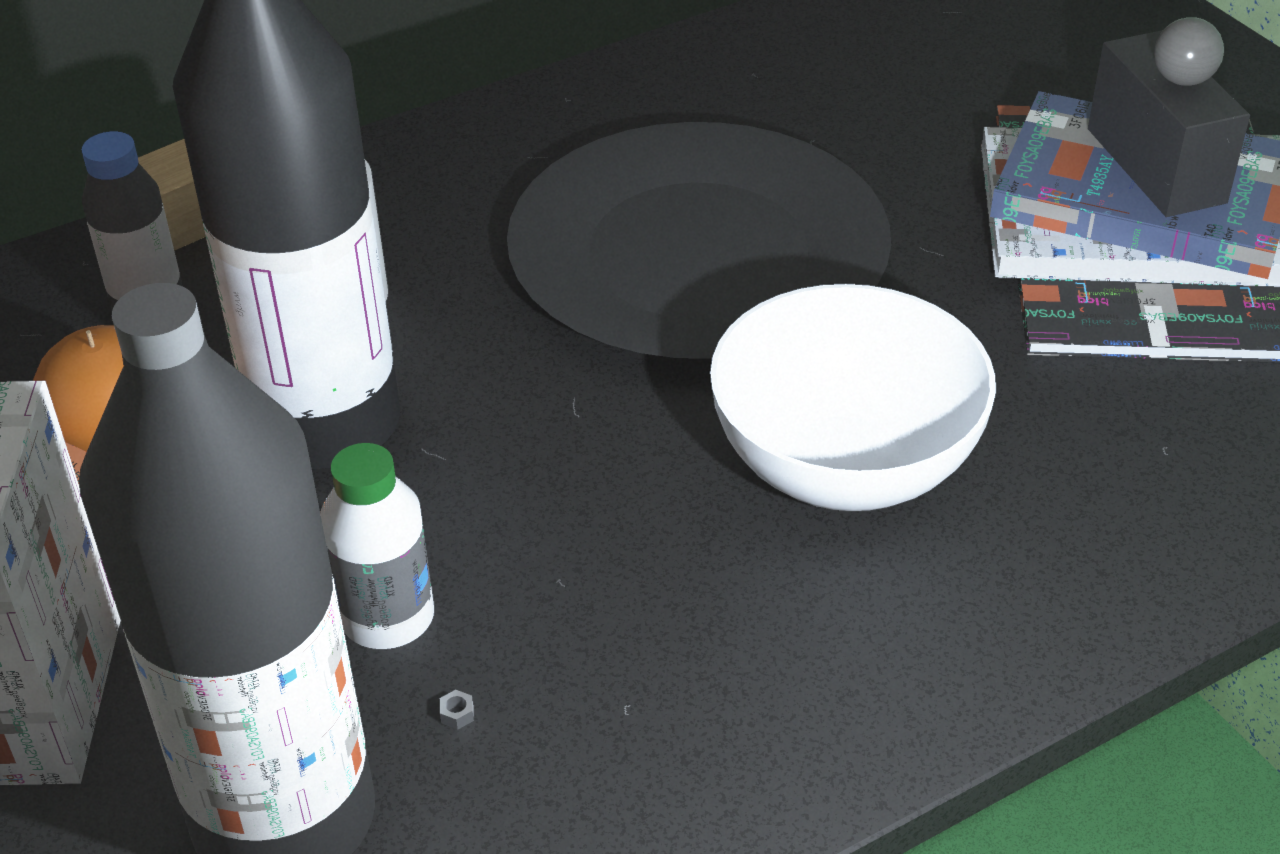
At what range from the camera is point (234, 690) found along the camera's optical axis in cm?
74.8

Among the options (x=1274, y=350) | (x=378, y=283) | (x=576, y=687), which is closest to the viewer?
(x=576, y=687)

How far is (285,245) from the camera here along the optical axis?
936mm

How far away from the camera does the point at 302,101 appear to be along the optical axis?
35.03 inches

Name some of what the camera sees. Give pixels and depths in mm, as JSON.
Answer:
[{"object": "plate", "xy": [690, 232], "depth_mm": 1192}, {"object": "bowl", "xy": [851, 394], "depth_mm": 1072}]

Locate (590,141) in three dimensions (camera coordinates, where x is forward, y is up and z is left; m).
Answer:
(1.274, 0.197, 0.034)

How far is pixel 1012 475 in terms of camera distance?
3.393ft

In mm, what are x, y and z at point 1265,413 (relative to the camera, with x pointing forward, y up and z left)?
(1067, 8, -361)

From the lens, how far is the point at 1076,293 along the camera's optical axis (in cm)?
113.3

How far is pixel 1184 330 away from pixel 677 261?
313mm

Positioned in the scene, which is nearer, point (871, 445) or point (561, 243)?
point (871, 445)

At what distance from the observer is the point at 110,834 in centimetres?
87.2

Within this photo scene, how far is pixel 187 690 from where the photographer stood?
74.9 centimetres

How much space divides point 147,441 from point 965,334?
50.5cm

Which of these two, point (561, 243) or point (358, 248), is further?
point (561, 243)

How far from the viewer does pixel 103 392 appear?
3.281ft

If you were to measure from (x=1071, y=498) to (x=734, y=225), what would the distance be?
0.30 metres

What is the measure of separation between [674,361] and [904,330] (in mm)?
141
